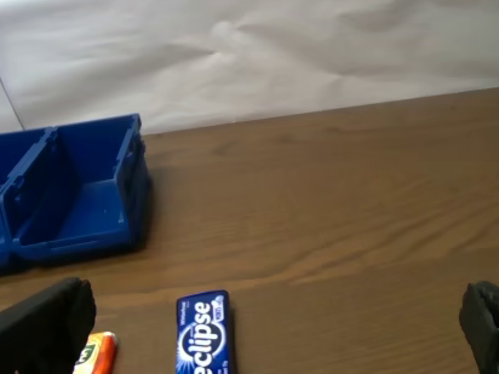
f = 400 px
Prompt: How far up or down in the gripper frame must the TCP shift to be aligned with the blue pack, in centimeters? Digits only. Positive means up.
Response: -15.6

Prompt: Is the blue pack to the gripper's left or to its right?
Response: left

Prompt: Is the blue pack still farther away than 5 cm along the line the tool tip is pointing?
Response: Yes.

